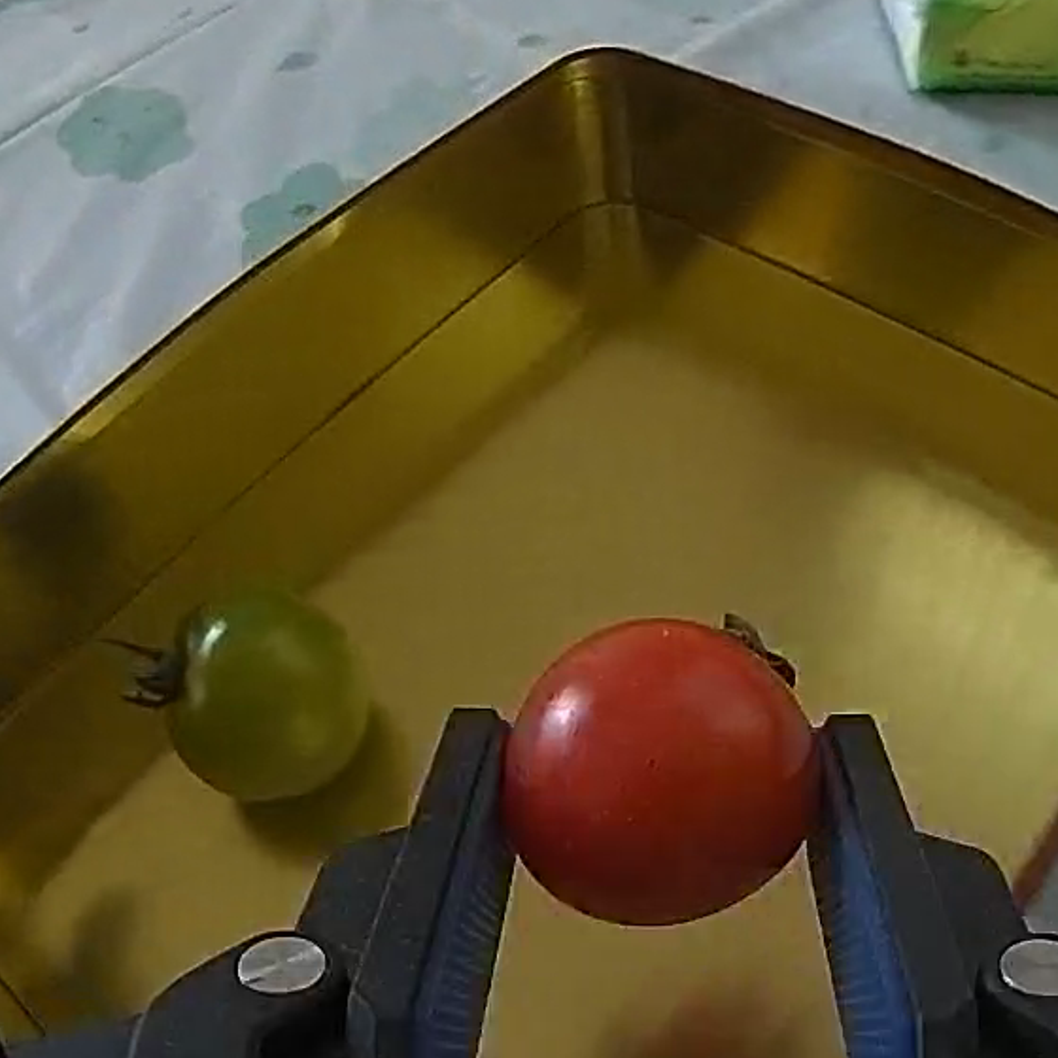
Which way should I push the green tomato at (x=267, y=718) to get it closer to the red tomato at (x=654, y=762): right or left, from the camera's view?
right

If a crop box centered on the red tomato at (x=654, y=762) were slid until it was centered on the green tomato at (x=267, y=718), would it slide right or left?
left

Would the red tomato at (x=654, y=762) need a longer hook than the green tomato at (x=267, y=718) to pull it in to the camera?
no

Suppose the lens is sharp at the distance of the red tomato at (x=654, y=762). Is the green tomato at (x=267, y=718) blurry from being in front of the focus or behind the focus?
behind the focus

